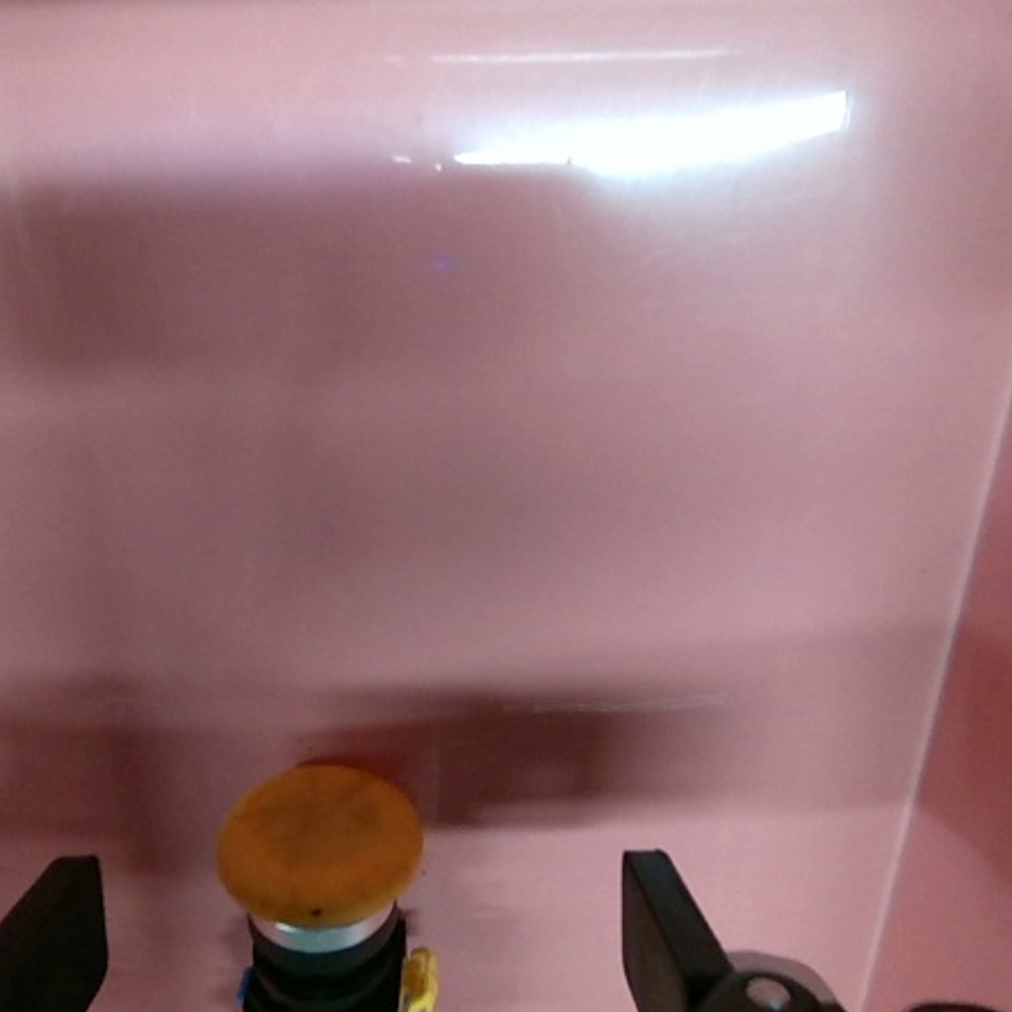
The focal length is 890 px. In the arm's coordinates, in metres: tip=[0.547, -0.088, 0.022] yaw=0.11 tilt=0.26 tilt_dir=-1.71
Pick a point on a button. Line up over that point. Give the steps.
Button: at (324, 876)
Spot straight below the gripper: (364, 871)
Error right in the image ≈ -0.008 m
Error up in the image ≈ 0.001 m
Image right, in the arm's axes = (cos(yaw), sin(yaw)) = (cos(0.11), sin(0.11)) = (0.994, 0.110)
Image up, in the arm's axes = (-sin(yaw), cos(yaw)) = (-0.110, 0.994)
Move = error right * image right + error up * image up = -0.008 * (0.994, 0.110) + 0.001 * (-0.110, 0.994) = (-0.008, 0.000) m
New position = tip + move = (0.547, -0.088) + (-0.008, 0.000) = (0.539, -0.088) m
Length of the move = sqrt((-0.008)^2 + 0.000^2) = 0.008 m
Lined up before the move (within 0.02 m)? 0.008 < 0.02, so yes
